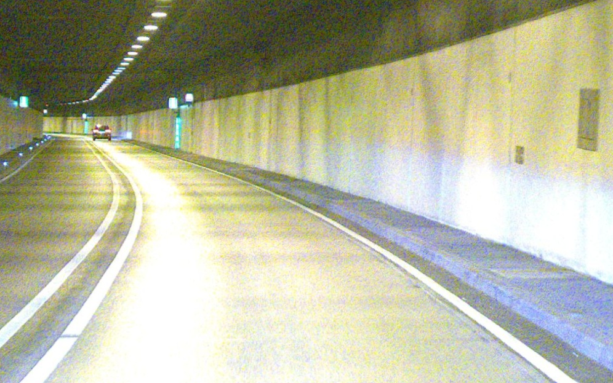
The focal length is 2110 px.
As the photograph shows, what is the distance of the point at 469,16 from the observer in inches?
1221

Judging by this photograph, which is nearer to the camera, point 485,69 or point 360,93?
point 485,69

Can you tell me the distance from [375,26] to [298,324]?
28.2 meters

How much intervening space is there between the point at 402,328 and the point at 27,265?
7.61 metres

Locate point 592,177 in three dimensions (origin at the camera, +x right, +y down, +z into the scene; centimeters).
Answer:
(281, -13, 2063)

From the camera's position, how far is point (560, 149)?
22.7m

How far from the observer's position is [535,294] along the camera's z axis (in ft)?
59.5

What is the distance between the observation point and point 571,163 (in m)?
22.0

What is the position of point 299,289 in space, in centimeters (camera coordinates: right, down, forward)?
(-7, 93, 2010)

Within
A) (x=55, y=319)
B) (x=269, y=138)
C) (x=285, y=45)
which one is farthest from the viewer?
(x=269, y=138)

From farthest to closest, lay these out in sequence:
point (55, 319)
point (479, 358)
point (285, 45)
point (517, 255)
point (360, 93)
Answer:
point (285, 45), point (360, 93), point (517, 255), point (55, 319), point (479, 358)

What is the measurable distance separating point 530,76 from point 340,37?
28.1m

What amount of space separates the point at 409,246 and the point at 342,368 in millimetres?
14396

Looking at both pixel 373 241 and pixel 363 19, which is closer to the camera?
pixel 373 241

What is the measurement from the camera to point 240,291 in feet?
64.2

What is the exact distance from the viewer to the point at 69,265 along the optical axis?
23.0 meters

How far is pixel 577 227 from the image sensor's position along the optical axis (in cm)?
2138

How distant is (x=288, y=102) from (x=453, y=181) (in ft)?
118

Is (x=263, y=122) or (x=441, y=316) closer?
(x=441, y=316)

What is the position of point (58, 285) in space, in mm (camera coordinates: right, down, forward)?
(-2350, 886, 20058)

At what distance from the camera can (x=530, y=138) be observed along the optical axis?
25.0m

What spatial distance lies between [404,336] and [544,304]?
6.75 feet

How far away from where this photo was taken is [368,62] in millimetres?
46328
